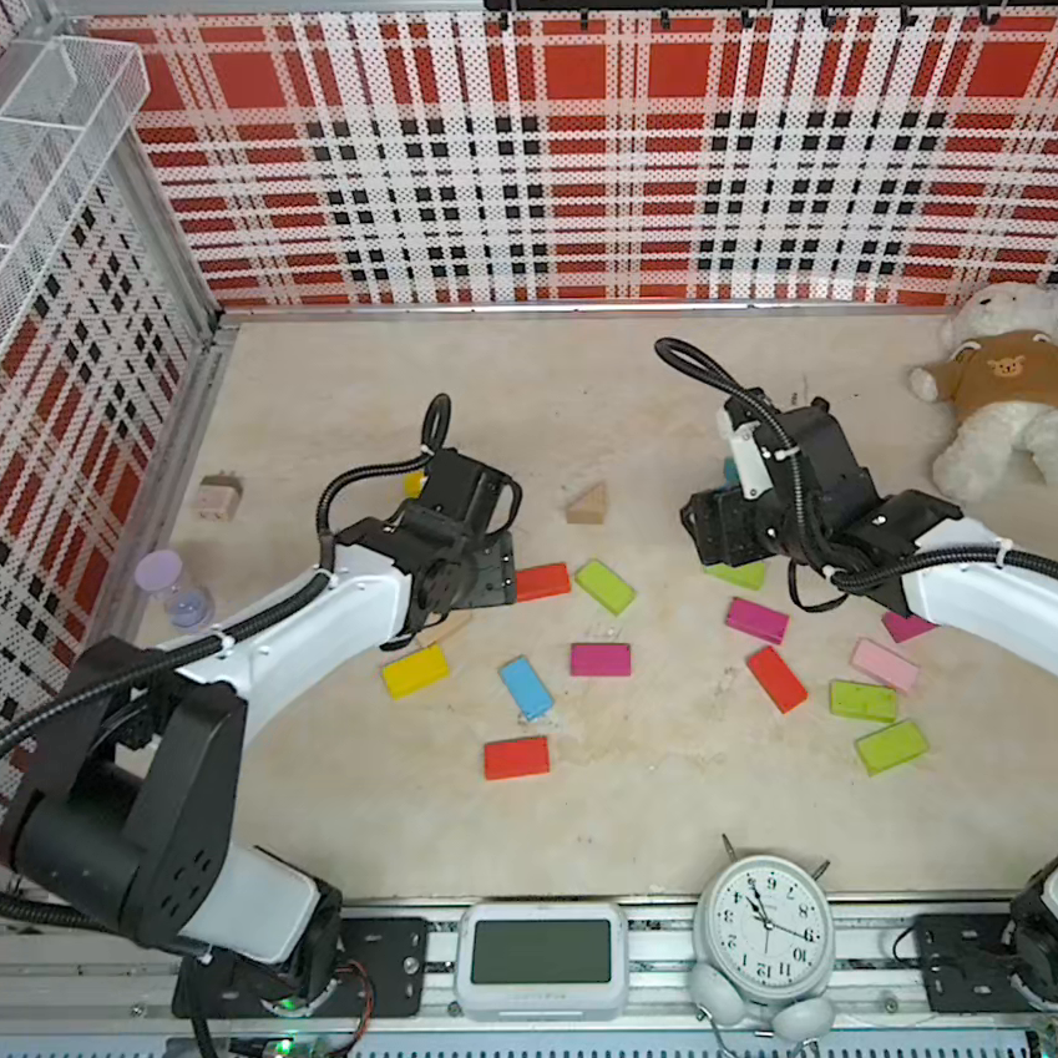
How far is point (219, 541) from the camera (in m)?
1.014
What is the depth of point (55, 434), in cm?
94.8
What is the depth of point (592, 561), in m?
0.993
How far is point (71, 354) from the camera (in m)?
0.986
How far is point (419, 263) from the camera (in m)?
1.243
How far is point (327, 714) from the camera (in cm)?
89.1
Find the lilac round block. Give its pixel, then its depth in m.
(151, 568), 0.892 m
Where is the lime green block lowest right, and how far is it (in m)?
(891, 744), 0.866 m
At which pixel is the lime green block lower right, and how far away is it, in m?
(869, 702), 0.883 m
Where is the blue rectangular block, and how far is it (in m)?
(530, 692), 0.903 m
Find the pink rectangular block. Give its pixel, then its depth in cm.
(874, 661), 91.6 cm
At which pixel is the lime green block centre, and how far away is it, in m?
(595, 577), 0.974 m
